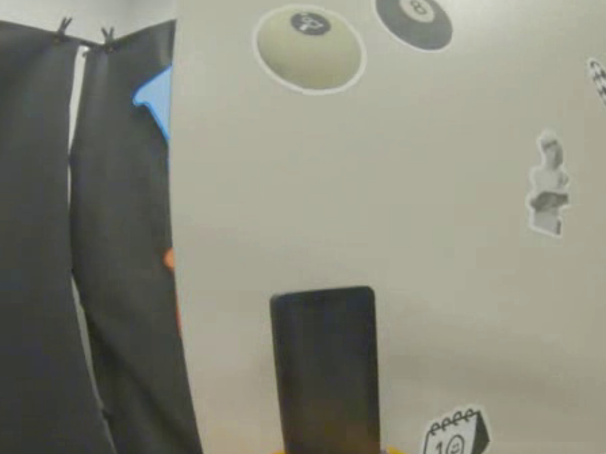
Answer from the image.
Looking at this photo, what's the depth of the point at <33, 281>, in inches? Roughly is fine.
It's roughly 34 in from the lens.
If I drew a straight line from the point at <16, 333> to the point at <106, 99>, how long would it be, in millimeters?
That's roughly 712 mm.
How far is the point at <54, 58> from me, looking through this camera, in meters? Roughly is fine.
Its depth is about 0.98 m.
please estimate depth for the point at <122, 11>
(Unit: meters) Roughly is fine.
Around 1.55 m.
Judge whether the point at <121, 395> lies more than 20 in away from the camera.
Yes
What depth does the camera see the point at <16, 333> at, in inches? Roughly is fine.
Depth: 32 in.
